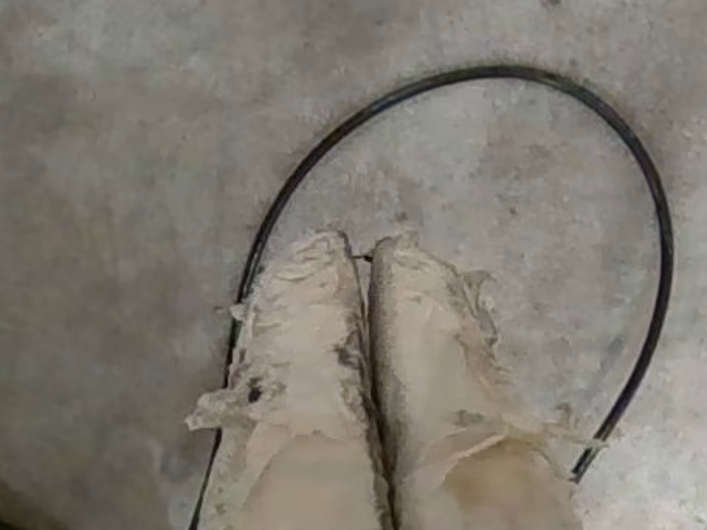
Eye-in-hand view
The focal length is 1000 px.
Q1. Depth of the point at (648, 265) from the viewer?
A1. 19.0 inches

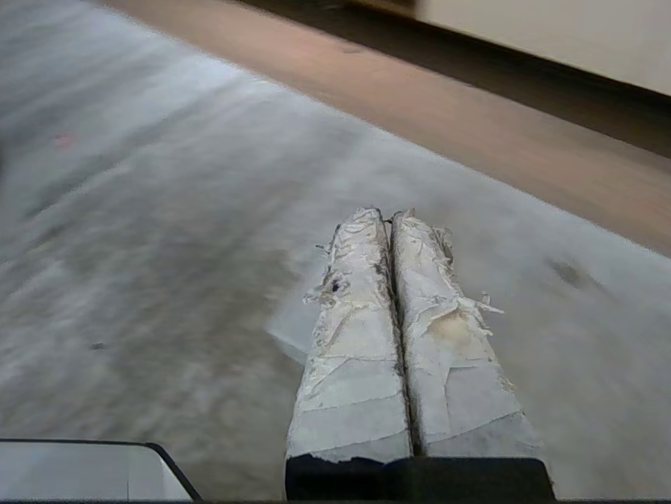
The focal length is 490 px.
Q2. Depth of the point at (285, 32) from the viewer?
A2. 61.7 inches

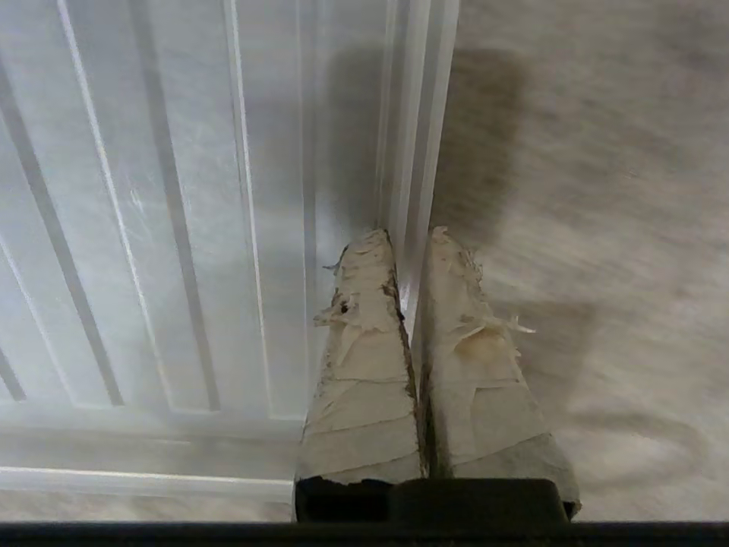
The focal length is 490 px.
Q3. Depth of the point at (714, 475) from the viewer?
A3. 7.5 inches

